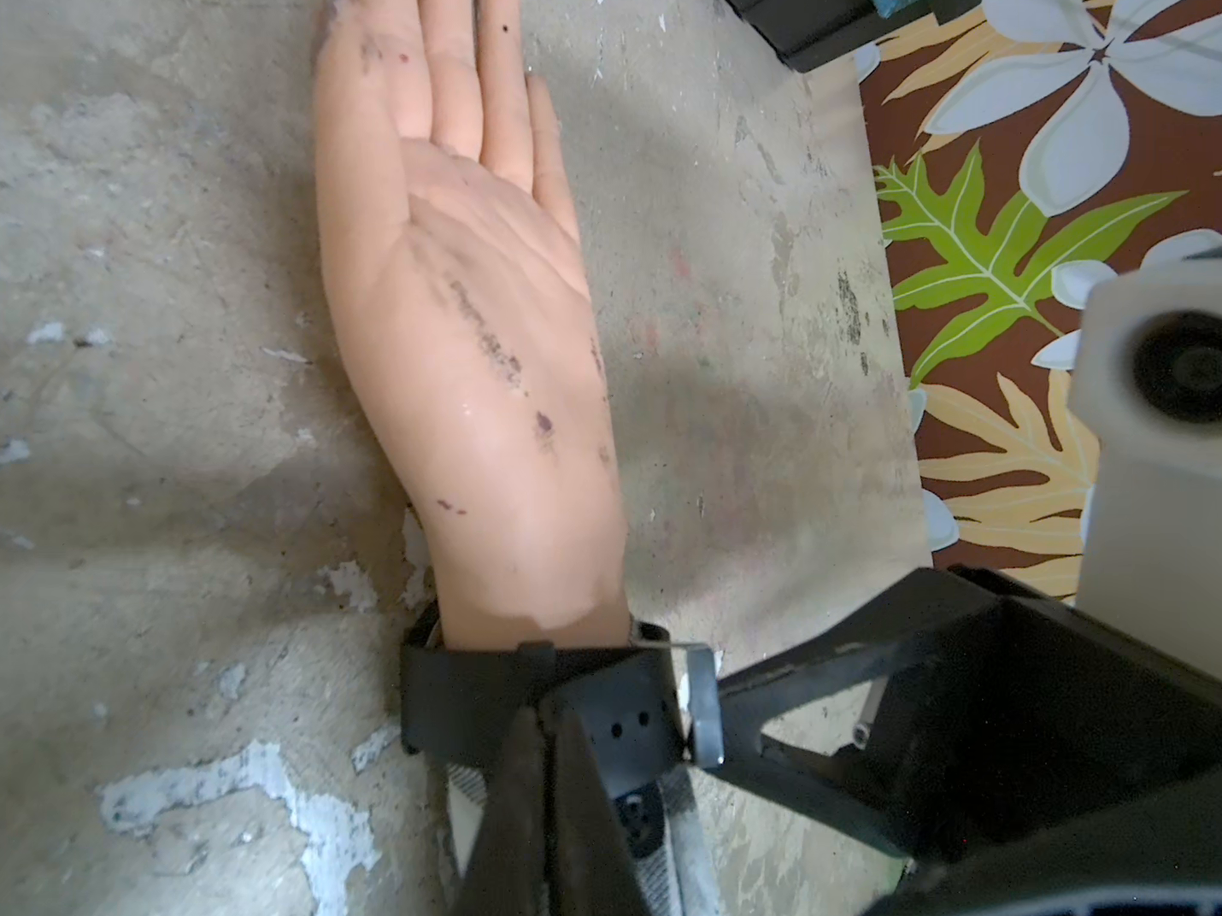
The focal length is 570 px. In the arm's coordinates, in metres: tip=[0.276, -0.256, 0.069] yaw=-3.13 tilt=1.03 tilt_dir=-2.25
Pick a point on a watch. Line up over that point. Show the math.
Watch: at (472, 702)
Where the gripper would land: (441, 717)
Error right in the picture ≈ 0.003 m
Error up in the picture ≈ 0.002 m
Picture right, in the arm's axes = (cos(yaw), sin(yaw)) = (cos(-3.13), sin(-3.13)) = (-1.000, -0.012)
Picture up, in the arm's axes = (-sin(yaw), cos(yaw)) = (0.012, -1.000)
Move = error right × picture right + error up × picture up = 0.003 × (-1.000, -0.012) + 0.002 × (0.012, -1.000) = (-0.003, -0.002) m
Target = tip + move = (0.276, -0.256) + (-0.003, -0.002) = (0.273, -0.258) m
Length of the move = √((-0.003)² + (-0.002)²) = 0.004 m
Already lined up (within 0.02 m)? 0.004 < 0.02, so yes
